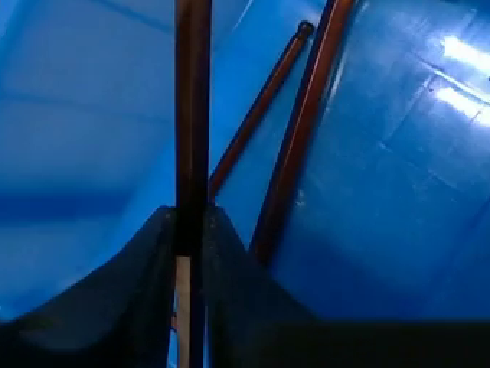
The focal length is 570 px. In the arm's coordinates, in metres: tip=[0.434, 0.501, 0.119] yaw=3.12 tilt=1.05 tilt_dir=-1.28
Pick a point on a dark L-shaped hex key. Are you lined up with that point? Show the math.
Dark L-shaped hex key: at (193, 80)
Going straight down, the gripper lands at: (305, 216)
Offset right in the image: about 0.012 m, after correcting for the viewing angle (in raw pixels, the point is left of the landing spot)
Offset up in the image: about 0.032 m
Image right, in the arm's axes = (cos(yaw), sin(yaw)) = (cos(3.12), sin(3.12)) = (-1.000, 0.022)
Image up, in the arm's axes = (-sin(yaw), cos(yaw)) = (-0.022, -1.000)
Move = offset right * image right + offset up * image up = 0.012 * (-1.000, 0.022) + 0.032 * (-0.022, -1.000) = (-0.013, -0.032) m
Target = tip + move = (0.434, 0.501) + (-0.013, -0.032) = (0.421, 0.469) m
Length of the move = sqrt((-0.013)^2 + (-0.032)^2) = 0.035 m
Lined up (within 0.02 m)? 0.035 >= 0.02, so no
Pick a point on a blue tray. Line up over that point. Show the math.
Blue tray: at (43, 49)
Going straight down, the gripper lands at: (305, 216)
Offset right in the image: about -0.053 m
Offset up in the image: about 0.053 m
Image right, in the arm's axes = (cos(yaw), sin(yaw)) = (cos(3.12), sin(3.12)) = (-1.000, 0.022)
Image up, in the arm's axes = (-sin(yaw), cos(yaw)) = (-0.022, -1.000)
Move = offset right * image right + offset up * image up = -0.053 * (-1.000, 0.022) + 0.053 * (-0.022, -1.000) = (0.052, -0.054) m
Target = tip + move = (0.434, 0.501) + (0.052, -0.054) = (0.486, 0.447) m
Length of the move = sqrt(0.052^2 + (-0.054)^2) = 0.075 m
Lined up already (within 0.02 m)? 0.075 >= 0.02, so no
